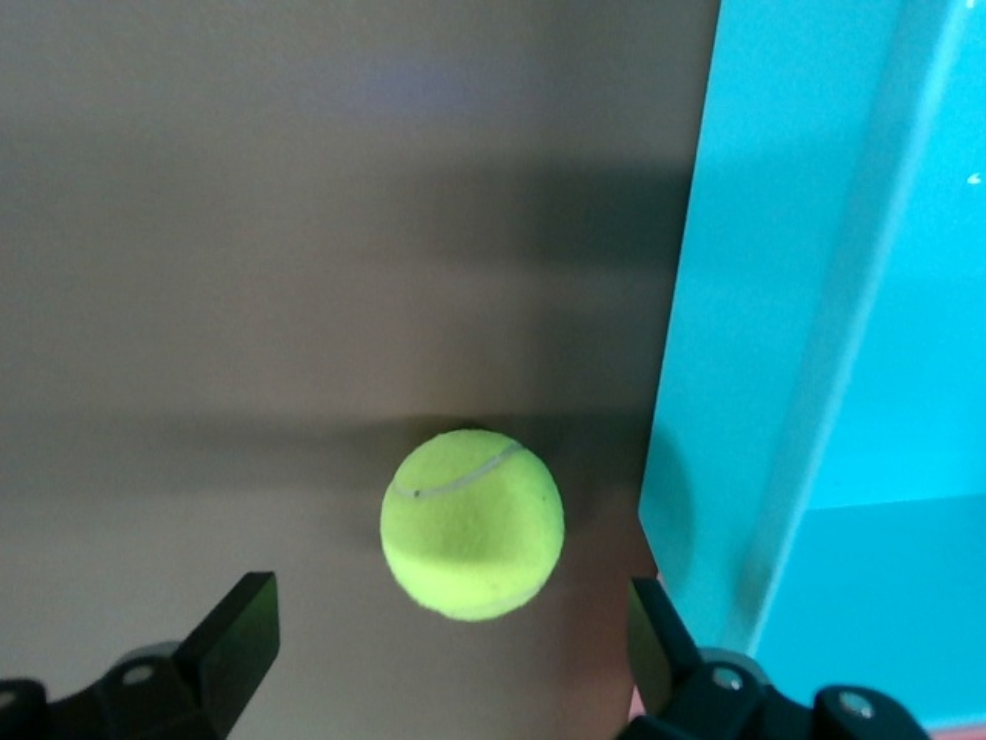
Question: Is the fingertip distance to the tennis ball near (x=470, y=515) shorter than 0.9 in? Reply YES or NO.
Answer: NO

